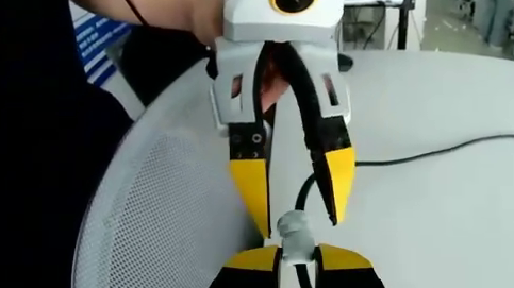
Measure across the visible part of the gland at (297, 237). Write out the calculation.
Physical size ≈ 1.7 cm
Edges: (281, 240), (312, 235)
Size in pixels = √((312 - 281)² + (240 - 235)²) = 31 px
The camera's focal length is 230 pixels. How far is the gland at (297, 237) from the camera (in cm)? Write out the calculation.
Distance from the camera = focal length × physical size / size in pixels = 230 × 1.7 / 31 = 12.6 cm
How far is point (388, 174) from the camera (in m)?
0.292
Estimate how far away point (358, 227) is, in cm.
24.9
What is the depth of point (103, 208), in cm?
14.9
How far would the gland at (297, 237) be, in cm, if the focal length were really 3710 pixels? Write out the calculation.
Distance from the camera = focal length × physical size / size in pixels = 3710 × 1.7 / 31 = 203.5 cm
